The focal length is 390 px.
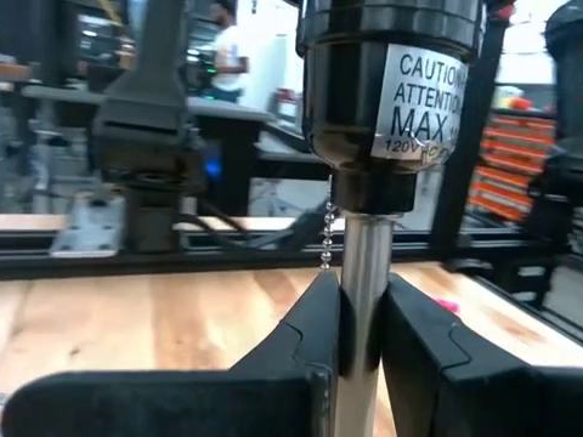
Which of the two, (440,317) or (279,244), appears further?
(279,244)

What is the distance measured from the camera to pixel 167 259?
416 mm

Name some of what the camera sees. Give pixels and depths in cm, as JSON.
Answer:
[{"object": "black socket", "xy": [385, 84], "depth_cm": 7.1}, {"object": "upright metal stem", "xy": [363, 291], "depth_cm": 8.5}]

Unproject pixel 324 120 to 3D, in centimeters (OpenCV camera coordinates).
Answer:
(0.7, -1.9, 7.7)

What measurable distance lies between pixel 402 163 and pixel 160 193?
1.172 ft

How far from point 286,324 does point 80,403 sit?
1.59 inches

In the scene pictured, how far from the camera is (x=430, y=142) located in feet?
0.243

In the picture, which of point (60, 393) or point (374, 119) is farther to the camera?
point (374, 119)

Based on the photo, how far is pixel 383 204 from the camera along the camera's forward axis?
0.080 m

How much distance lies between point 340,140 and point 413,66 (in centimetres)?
1.9

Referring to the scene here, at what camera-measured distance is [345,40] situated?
0.233 feet

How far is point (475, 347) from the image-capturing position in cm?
6.2

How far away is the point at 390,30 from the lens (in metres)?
0.068

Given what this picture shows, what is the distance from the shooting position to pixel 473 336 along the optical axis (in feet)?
0.215

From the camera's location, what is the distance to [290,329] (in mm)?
71

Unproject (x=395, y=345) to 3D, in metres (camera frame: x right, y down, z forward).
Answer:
(0.022, 0.027, 0.083)

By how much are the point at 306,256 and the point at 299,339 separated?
1.318ft

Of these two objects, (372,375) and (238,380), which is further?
(372,375)
